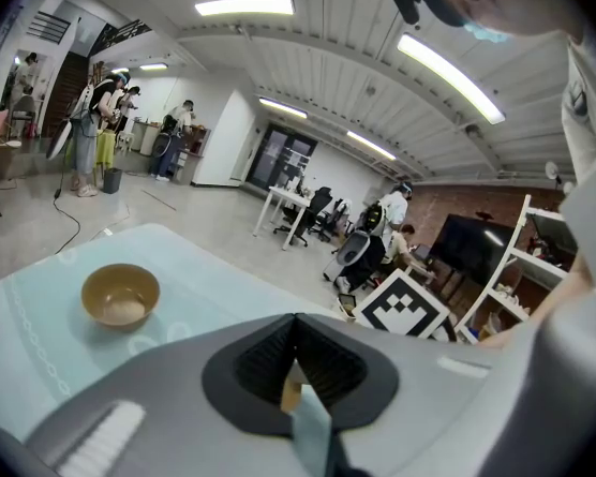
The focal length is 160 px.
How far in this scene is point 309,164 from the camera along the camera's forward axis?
4.33 m

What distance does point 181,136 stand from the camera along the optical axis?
259.7 centimetres

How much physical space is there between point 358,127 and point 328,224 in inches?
99.23

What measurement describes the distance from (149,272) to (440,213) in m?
4.12

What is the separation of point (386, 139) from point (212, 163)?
4.22m

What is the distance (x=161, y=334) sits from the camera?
17.2 cm

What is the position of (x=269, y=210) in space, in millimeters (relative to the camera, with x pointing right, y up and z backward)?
(-780, 772, -4365)

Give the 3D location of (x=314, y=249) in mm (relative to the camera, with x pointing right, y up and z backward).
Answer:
(328, -211, -3164)

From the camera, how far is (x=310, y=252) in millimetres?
2869

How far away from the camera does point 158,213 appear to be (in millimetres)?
1580

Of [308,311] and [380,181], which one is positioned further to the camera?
[380,181]

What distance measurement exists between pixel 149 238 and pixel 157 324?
248 millimetres

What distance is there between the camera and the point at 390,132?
2.88 metres

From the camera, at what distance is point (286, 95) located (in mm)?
3169

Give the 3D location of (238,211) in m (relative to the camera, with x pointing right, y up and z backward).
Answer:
(-1.185, 0.538, -3.076)

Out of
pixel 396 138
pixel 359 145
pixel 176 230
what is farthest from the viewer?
pixel 359 145

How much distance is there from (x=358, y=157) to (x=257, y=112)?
317.3cm

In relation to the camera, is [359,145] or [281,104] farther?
[359,145]

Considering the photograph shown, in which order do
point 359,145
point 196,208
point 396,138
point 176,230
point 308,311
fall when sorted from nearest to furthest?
1. point 308,311
2. point 176,230
3. point 196,208
4. point 396,138
5. point 359,145

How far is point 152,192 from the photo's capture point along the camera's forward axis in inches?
77.52

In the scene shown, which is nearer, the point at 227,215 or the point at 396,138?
the point at 227,215

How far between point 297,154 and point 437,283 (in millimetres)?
4404

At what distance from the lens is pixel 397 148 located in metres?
3.34
